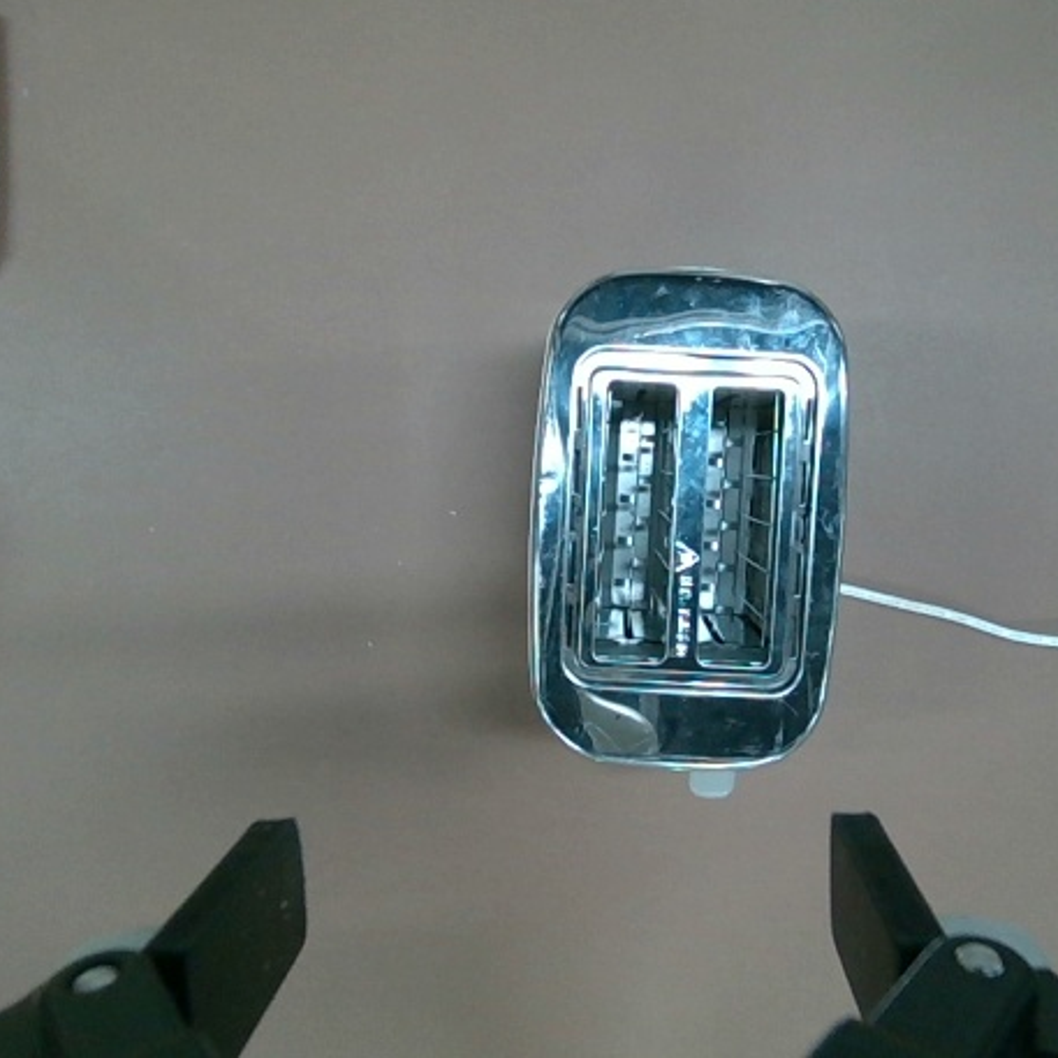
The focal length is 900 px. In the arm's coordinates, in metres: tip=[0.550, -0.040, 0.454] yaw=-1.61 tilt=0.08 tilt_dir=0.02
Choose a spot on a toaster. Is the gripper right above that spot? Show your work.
Toaster: at (691, 549)
Spot straight below the gripper: (602, 605)
Error right in the image ≈ 0.045 m
Error up in the image ≈ 0.028 m
Image right, in the arm's axes = (cos(yaw), sin(yaw)) = (cos(-1.61), sin(-1.61)) = (-0.039, -0.999)
Image up, in the arm's axes = (-sin(yaw), cos(yaw)) = (0.999, -0.039)
Move = error right × image right + error up × image up = 0.045 × (-0.039, -0.999) + 0.028 × (0.999, -0.039) = (0.026, -0.046) m
Goal = tip + move = (0.550, -0.040) + (0.026, -0.046) = (0.576, -0.086) m
Length of the move = √(0.026² + (-0.046)²) = 0.053 m
Lined up (within 0.02 m)? 0.053 ≥ 0.02, so no
